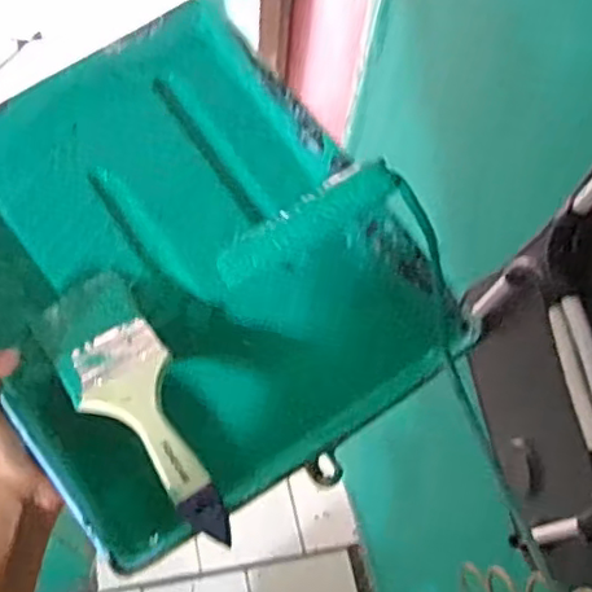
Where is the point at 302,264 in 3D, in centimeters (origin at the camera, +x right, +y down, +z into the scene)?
(0.3, -2.1, 55.7)

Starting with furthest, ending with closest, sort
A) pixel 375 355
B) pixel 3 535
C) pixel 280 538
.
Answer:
pixel 280 538 > pixel 375 355 > pixel 3 535

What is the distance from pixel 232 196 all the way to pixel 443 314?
0.179 m

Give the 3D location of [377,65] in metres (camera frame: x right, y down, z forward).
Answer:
(0.132, -0.384, 1.377)

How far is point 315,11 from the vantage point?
2192 mm

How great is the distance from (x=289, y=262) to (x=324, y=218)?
4.0 cm

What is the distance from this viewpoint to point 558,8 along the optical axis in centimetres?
86.4

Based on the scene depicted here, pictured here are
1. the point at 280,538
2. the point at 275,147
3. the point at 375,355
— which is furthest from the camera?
the point at 280,538

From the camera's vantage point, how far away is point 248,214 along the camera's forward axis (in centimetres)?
57.2

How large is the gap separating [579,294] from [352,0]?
1241mm

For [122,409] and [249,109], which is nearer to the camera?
[122,409]

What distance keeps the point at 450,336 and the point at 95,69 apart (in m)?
0.336

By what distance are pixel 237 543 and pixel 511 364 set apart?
4.585 ft

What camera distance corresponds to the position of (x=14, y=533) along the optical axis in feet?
1.452

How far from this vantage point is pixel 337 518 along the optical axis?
2165 millimetres

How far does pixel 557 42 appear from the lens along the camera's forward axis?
87.6cm

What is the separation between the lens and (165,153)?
23.20 inches

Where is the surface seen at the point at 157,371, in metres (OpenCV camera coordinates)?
(-0.094, 0.051, 0.495)

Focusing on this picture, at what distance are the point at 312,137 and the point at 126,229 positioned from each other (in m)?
0.153

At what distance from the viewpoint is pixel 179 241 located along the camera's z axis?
0.567m

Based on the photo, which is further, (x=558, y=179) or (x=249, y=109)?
(x=558, y=179)

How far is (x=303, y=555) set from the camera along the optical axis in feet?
6.989

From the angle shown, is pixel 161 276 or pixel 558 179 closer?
pixel 161 276
